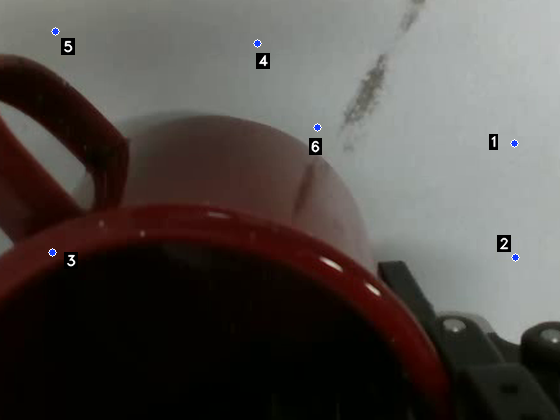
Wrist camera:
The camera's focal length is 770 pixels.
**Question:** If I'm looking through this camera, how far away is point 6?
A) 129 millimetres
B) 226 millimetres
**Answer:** B

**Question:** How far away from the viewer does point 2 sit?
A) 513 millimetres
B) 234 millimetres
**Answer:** B

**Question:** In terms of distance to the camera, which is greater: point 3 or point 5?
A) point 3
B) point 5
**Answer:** B

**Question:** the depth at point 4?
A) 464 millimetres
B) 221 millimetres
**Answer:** B

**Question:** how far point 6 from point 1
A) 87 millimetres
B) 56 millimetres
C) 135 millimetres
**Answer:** B

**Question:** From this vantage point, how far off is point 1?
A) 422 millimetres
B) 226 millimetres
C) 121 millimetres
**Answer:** B

